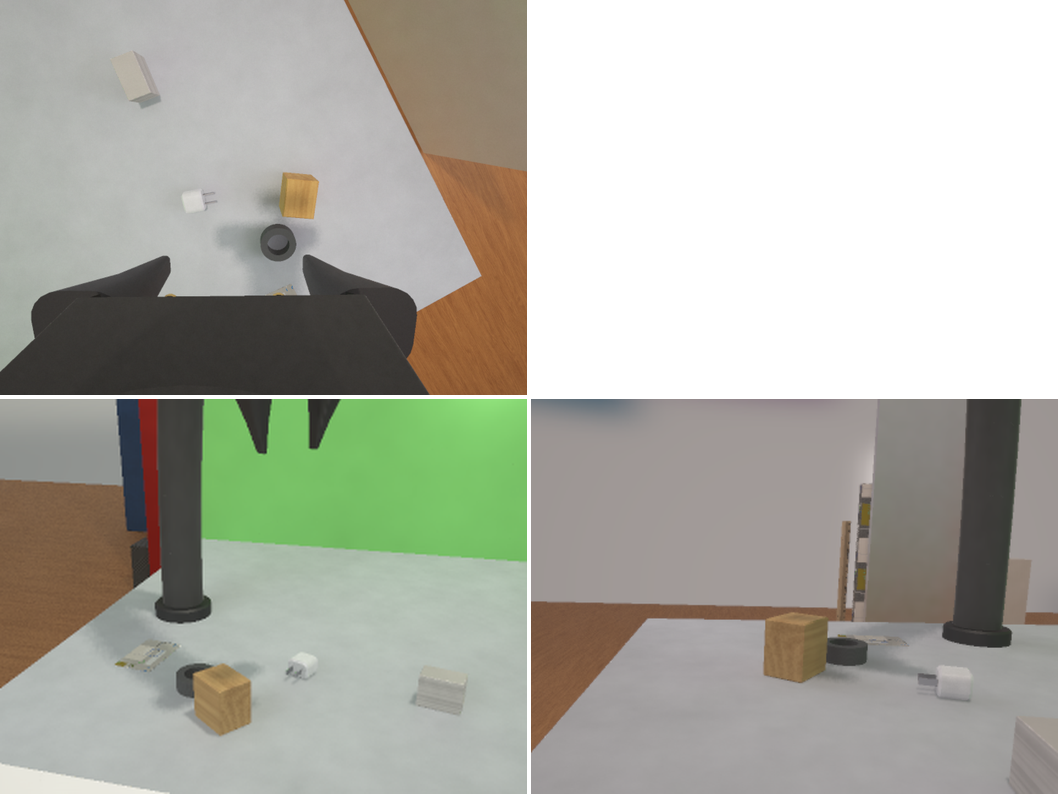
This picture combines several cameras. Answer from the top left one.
the block at pixel (297, 195) separation from fingertips (cm) ... 24
the charger L/R of the gripper ... left
the roll of tape distance along gripper axis (cm) ... 28
jaw tips to the charger forward along the gripper's pointing direction (cm) ... 26
the roll of tape left-right offset from the fingertips (cm) ... right by 5
